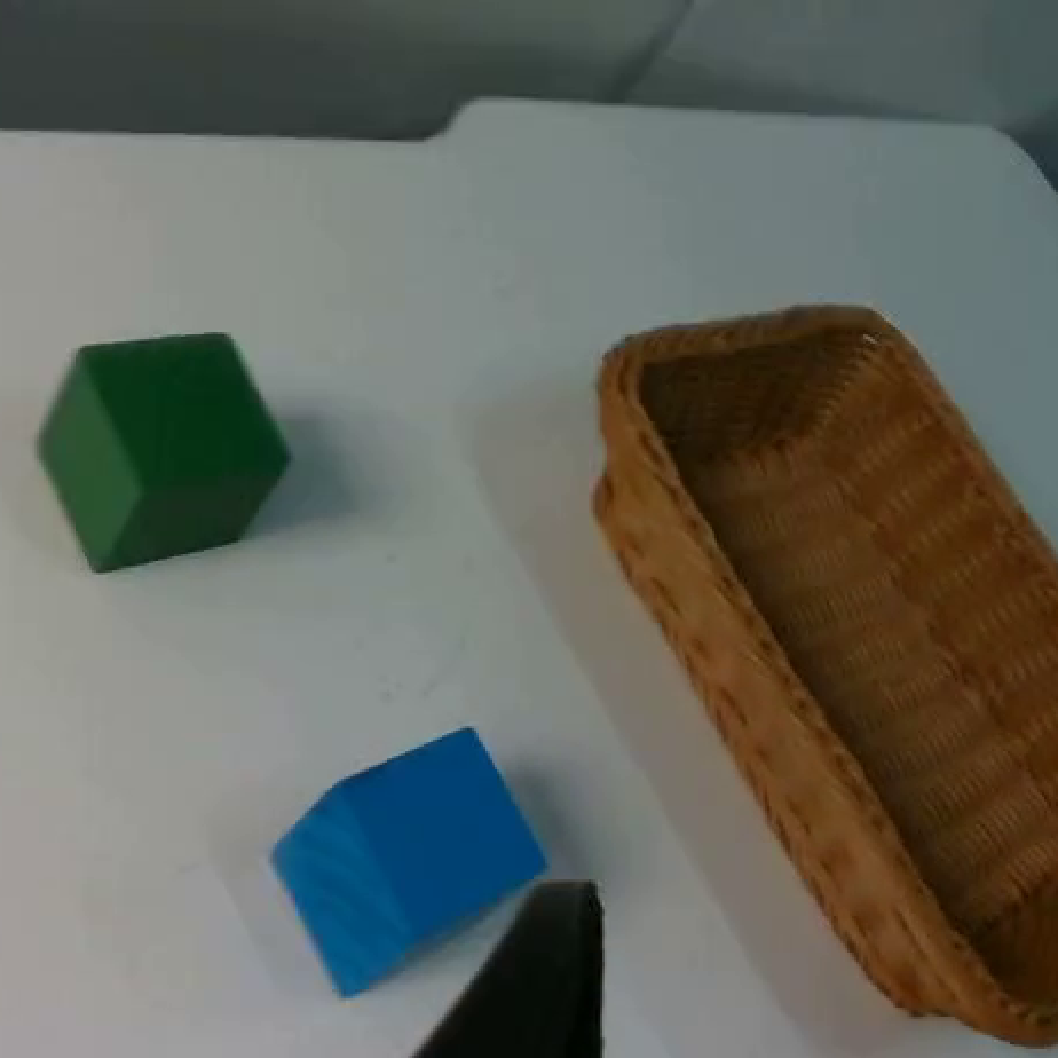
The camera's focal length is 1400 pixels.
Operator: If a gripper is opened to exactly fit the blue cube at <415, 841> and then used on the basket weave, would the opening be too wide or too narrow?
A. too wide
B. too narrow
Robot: B.
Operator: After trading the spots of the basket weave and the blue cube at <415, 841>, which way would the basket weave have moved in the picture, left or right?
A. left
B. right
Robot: A.
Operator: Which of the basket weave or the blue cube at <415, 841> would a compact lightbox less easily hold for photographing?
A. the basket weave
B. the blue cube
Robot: A.
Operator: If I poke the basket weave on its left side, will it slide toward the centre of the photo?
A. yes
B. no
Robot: B.
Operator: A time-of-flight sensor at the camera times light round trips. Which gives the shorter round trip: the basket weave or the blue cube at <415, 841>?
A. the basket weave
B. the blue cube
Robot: B.
